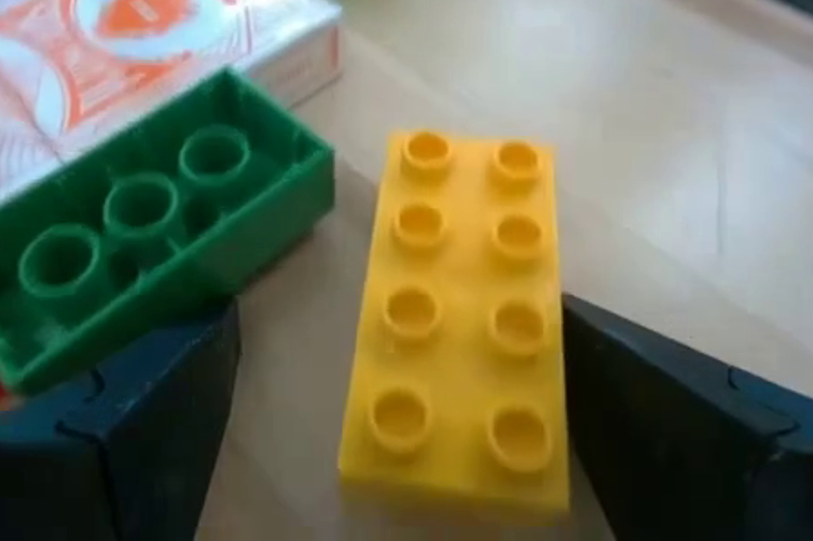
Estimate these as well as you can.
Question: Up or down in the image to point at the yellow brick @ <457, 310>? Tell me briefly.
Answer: Up from the camera's view.

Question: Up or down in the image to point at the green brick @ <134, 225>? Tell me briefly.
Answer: Up from the camera's view.

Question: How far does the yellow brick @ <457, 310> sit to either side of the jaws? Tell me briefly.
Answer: That's 0.7cm to the right.

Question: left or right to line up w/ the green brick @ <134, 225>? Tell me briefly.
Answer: The answer is left.

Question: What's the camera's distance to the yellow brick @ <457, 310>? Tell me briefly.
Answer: I'd say 9.1cm.

